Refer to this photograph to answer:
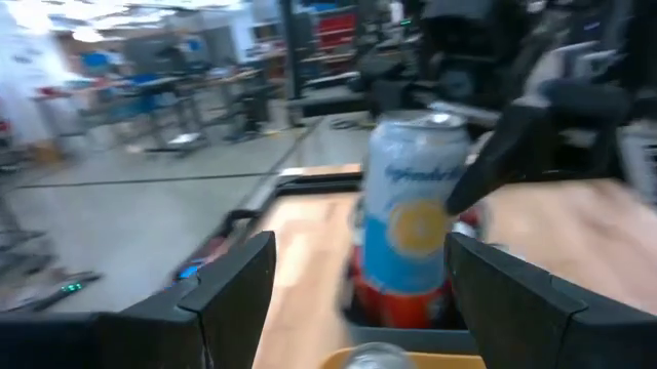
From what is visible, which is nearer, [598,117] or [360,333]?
[598,117]

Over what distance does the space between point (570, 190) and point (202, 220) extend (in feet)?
8.495

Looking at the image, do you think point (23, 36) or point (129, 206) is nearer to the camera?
point (129, 206)

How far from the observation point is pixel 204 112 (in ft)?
16.373

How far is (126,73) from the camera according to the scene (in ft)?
14.396

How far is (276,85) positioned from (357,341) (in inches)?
198.78

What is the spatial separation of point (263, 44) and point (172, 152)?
201.6 centimetres

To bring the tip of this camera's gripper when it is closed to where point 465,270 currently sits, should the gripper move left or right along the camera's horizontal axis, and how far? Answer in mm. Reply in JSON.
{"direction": "right", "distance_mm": 27}

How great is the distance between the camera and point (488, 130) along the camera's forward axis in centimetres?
24.4

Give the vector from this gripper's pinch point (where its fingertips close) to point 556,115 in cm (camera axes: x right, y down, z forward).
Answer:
(11.9, -6.1, 7.9)

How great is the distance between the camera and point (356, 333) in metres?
0.329

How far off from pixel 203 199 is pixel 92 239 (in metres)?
0.923

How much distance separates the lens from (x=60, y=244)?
2711 millimetres

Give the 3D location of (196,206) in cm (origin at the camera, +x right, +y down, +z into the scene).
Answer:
(-121.6, 16.9, 299.4)

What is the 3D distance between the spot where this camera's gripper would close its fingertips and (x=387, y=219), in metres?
0.141

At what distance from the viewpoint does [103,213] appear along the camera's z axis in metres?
3.168

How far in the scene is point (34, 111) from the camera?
4500 mm

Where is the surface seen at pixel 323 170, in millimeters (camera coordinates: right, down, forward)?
(-21, -47, 911)

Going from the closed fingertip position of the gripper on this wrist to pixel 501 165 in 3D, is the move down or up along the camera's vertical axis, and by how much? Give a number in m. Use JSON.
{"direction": "up", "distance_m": 0.032}

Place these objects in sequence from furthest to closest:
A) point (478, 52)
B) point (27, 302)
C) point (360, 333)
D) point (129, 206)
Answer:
1. point (129, 206)
2. point (27, 302)
3. point (360, 333)
4. point (478, 52)

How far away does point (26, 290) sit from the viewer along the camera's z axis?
2.168m

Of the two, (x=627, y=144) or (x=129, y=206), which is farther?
(x=129, y=206)

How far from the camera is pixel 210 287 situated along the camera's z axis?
0.067 m

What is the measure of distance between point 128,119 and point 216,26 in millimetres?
1879

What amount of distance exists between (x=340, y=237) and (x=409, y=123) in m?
0.434

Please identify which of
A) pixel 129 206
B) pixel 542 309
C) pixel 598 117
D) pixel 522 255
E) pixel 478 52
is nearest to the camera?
pixel 542 309

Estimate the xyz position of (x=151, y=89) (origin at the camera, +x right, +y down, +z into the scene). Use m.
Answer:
(-2.420, -1.321, 4.439)
